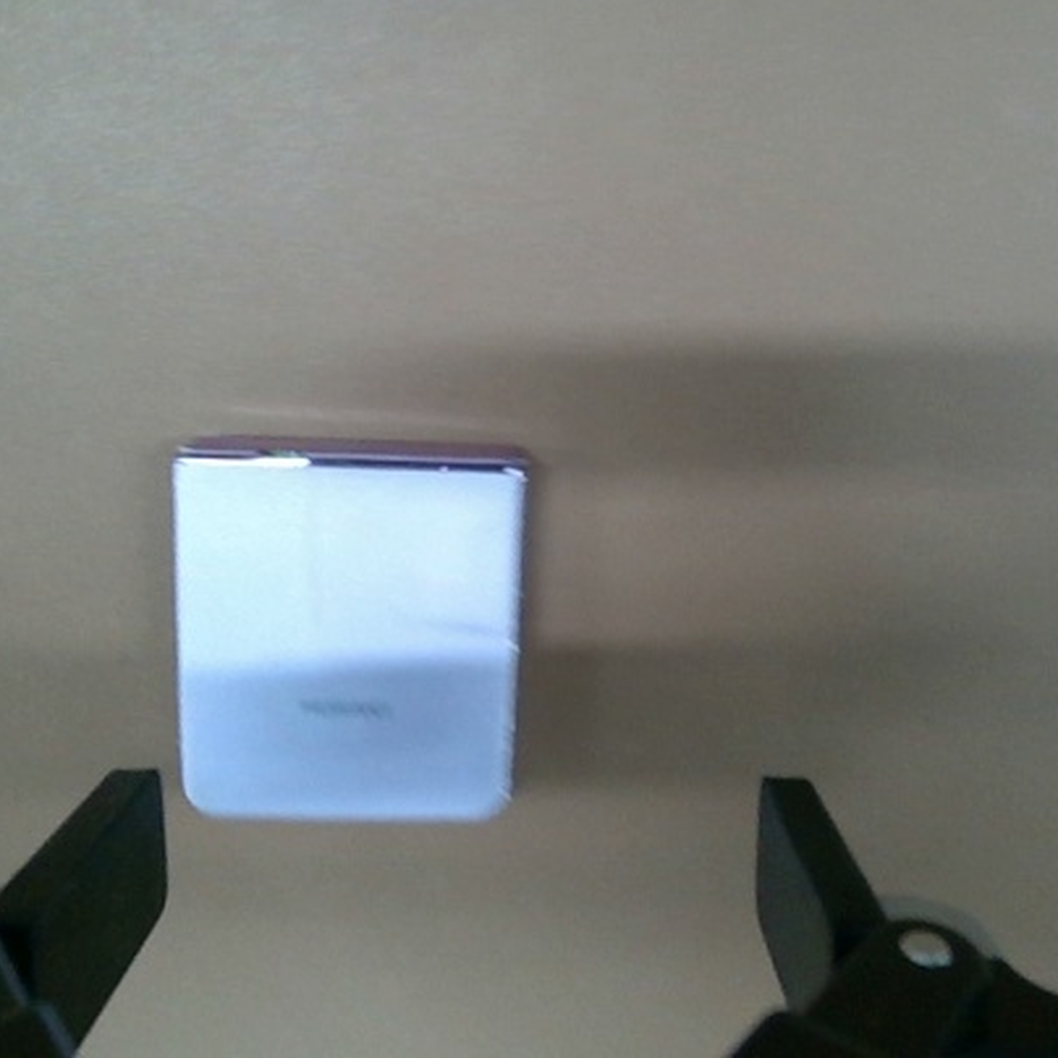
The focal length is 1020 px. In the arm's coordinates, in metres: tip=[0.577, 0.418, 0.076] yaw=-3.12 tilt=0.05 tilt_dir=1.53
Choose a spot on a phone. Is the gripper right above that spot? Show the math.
Phone: pixel (352, 627)
Spot straight below the gripper: (488, 647)
Gap right in the picture ≈ -0.031 m
Gap up in the picture ≈ 0.006 m
Picture right, in the arm's axes = (cos(yaw), sin(yaw)) = (cos(-3.12), sin(-3.12)) = (-1.000, -0.022)
Picture up, in the arm's axes = (-sin(yaw), cos(yaw)) = (0.022, -1.000)
Move = gap right * picture right + gap up * picture up = -0.031 * (-1.000, -0.022) + 0.006 * (0.022, -1.000) = (0.031, -0.005) m
New position = tip + move = (0.577, 0.418) + (0.031, -0.005) = (0.608, 0.413) m
Length of the move = sqrt(0.031^2 + (-0.005)^2) = 0.031 m
Lined up (within 0.02 m)? 0.031 >= 0.02, so no
